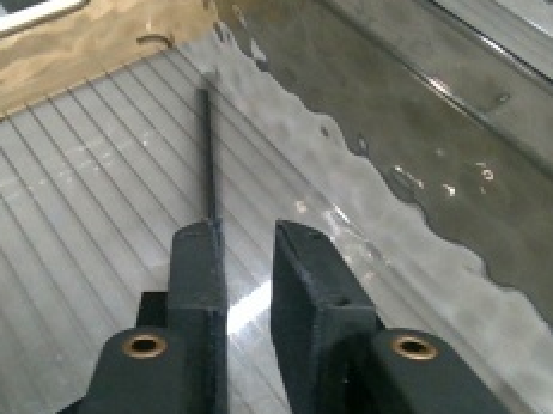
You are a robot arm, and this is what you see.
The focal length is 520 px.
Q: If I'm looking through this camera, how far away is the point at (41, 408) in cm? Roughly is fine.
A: 16 cm
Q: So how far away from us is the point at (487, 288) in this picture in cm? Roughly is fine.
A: 18 cm
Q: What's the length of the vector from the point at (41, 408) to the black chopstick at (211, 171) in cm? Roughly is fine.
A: 11 cm
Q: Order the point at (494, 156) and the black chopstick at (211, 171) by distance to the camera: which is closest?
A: the point at (494, 156)
